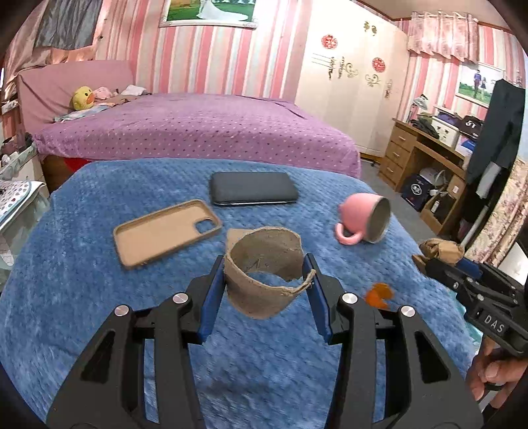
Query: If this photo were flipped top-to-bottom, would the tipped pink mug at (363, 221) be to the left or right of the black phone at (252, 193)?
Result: right
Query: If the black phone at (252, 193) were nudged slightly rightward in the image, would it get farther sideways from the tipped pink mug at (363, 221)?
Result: no
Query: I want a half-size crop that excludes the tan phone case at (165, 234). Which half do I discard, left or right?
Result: left
